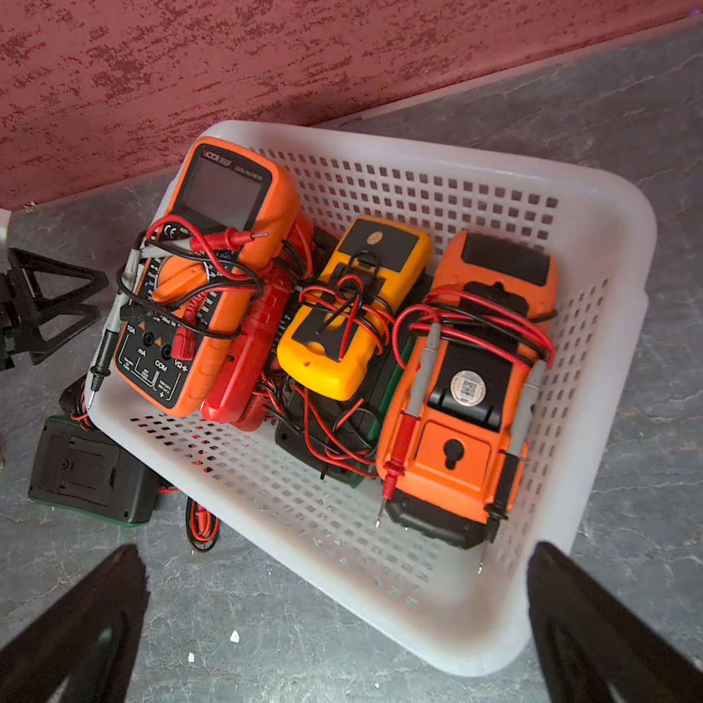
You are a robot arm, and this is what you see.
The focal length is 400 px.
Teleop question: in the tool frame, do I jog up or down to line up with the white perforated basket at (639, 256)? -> You'd move up.
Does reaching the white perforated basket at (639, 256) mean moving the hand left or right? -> Right for the white perforated basket at (639, 256).
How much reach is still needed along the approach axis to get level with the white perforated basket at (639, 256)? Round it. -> Approx. 14 cm.
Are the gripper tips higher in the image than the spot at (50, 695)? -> Yes.
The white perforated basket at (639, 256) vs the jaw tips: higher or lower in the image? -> The white perforated basket at (639, 256) is higher in the image.
